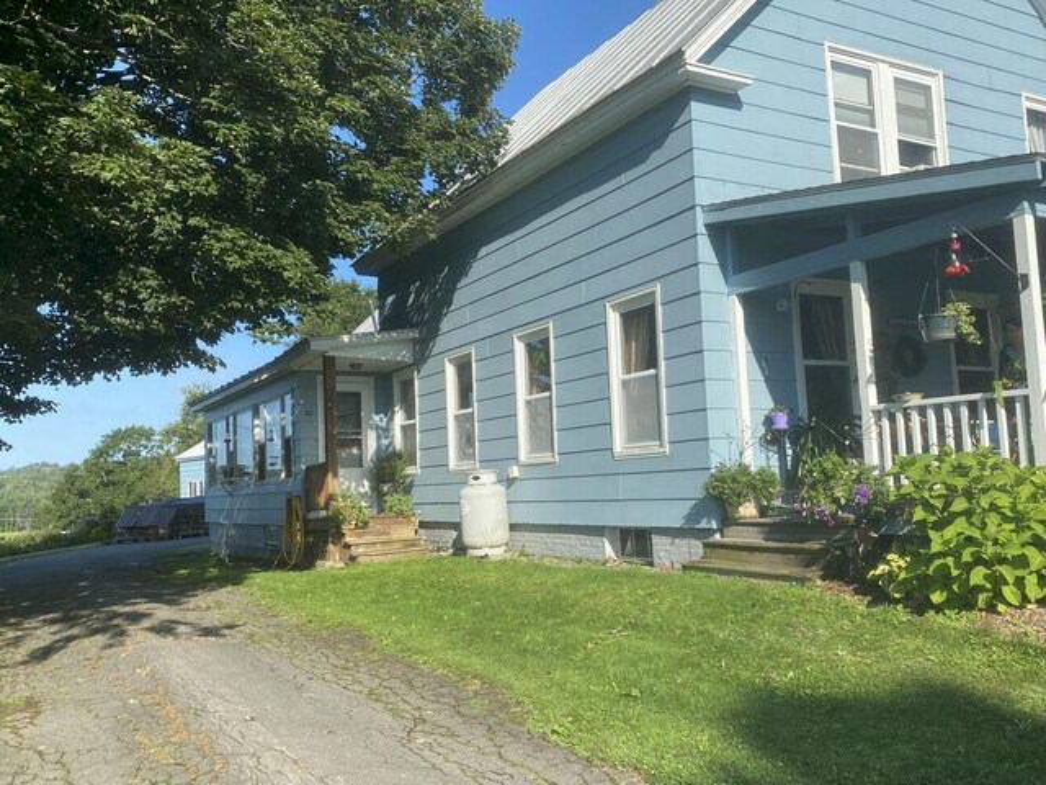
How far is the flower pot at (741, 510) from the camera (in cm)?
841.4
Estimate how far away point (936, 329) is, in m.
7.61
